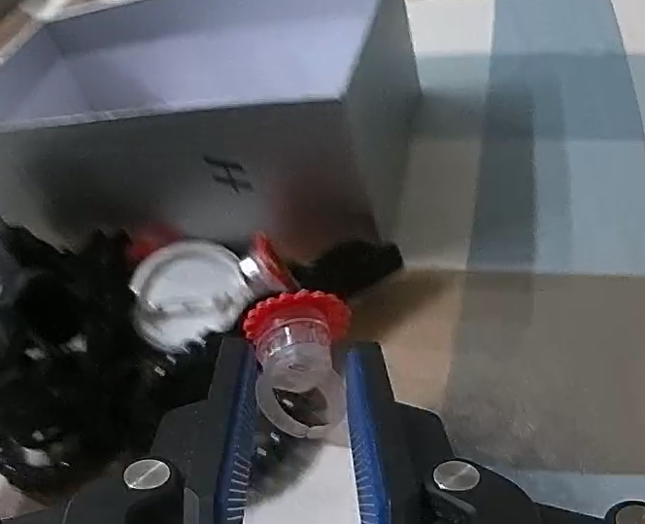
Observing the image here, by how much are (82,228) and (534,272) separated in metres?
0.169

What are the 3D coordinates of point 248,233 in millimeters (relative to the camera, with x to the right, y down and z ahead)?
(-25, -9, 199)

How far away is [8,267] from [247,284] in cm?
9.4

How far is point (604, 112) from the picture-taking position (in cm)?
21.5

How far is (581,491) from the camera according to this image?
132 mm

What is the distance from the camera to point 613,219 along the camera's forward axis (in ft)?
0.598

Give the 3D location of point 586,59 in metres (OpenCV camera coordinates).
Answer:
(0.120, -0.088, 0.240)

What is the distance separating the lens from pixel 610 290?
0.166 m

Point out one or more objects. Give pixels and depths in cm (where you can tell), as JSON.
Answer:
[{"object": "small capped vial", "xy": [301, 366], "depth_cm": 12.5}, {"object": "box", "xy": [189, 103]}]

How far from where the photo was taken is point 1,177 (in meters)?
0.213

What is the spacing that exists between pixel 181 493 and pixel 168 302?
0.126m

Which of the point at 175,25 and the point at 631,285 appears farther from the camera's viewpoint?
the point at 175,25

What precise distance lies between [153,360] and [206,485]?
0.359ft

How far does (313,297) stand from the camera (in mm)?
133

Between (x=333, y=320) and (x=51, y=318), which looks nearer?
(x=333, y=320)

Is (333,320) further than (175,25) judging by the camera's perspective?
No

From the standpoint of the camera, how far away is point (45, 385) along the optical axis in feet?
0.508

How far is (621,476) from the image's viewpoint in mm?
131
